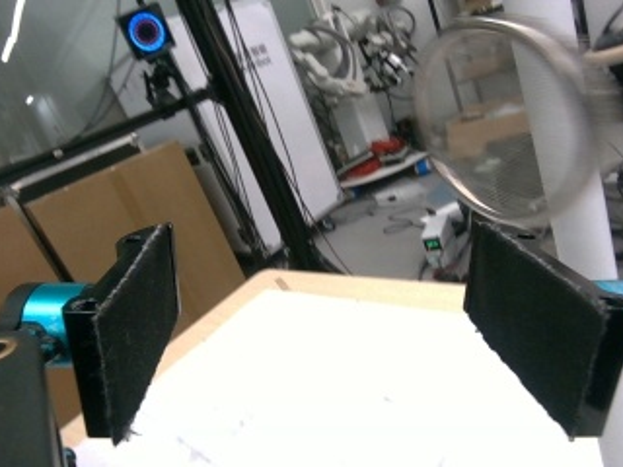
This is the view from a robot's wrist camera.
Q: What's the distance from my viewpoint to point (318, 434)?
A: 37.8cm
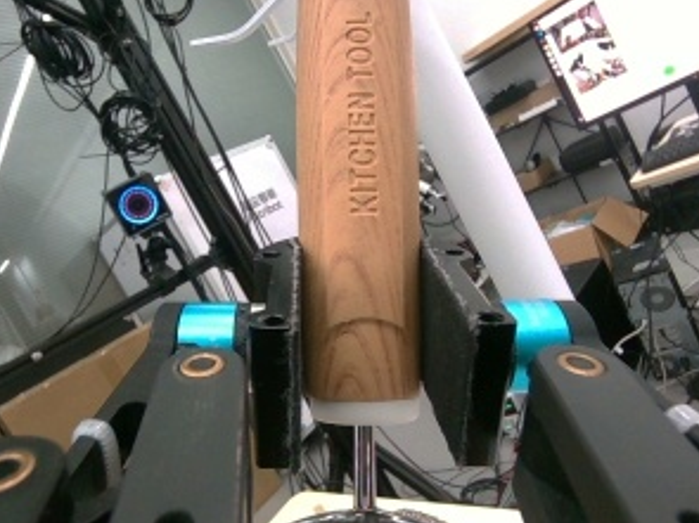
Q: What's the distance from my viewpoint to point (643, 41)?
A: 146.1cm
